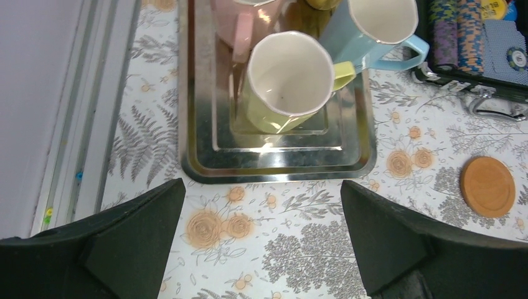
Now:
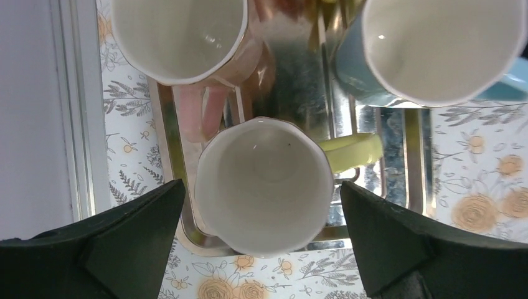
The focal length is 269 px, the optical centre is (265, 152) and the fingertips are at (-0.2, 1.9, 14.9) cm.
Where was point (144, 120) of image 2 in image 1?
[166, 68]
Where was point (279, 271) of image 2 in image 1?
[265, 205]
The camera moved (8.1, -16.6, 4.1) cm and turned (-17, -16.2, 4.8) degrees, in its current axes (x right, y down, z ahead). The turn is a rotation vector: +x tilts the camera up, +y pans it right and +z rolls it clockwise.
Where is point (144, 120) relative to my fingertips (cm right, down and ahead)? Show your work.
Same point in image 1: (166, 68)
Lens distortion: small
With the camera's turn undone = (166, 68) rotated by (17, 16.2, -4.8) degrees = (228, -15)
Disparity in y = -15 - 120 = -135 px
Pixels from centre = -15 - 152 = -167 px
Depth = (focal length · move down - pixels from centre · move ahead) / disparity = (269 · (-16.6) - (-167) · 4.1) / (-135) = (-4465.4 - (-684.7)) / (-135) = -3780.7 / (-135) = 28.0 cm
Right of the camera = (x - centre x) · depth / focal length = (144 - 265) · 28.0 / 269 = -12.6 cm
Down from the camera = (y - centre y) · depth / focal length = (120 - 152) · 28.0 / 269 = -3.3 cm
Offset = (right, down, depth) - fingertips = (-12.6, -3.3, 28.0) - (-0.2, 1.9, 14.9) = (-12.4, -5.2, 13.1) cm
Between the fingers? no
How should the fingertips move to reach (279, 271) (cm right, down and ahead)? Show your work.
Same point in image 1: (265, 205)
Lens distortion: small
With the camera's turn undone = (265, 205) rotated by (17, 16.2, -4.8) degrees = (344, 121)
Disparity in y = 121 - 271 = -150 px
Pixels from centre = 121 - 152 = -31 px
Depth = (focal length · move down - pixels from centre · move ahead) / disparity = (269 · (-16.6) - (-31) · 4.1) / (-150) = (-4465.4 - (-127.1)) / (-150) = -4338.3 / (-150) = 28.9 cm
Right of the camera = (x - centre x) · depth / focal length = (279 - 265) · 28.9 / 269 = 1.5 cm
Down from the camera = (y - centre y) · depth / focal length = (271 - 152) · 28.9 / 269 = 12.8 cm
Offset = (right, down, depth) - fingertips = (1.5, 12.8, 28.9) - (-0.2, 1.9, 14.9) = (1.7, 10.9, 14.0) cm
Between the fingers? no
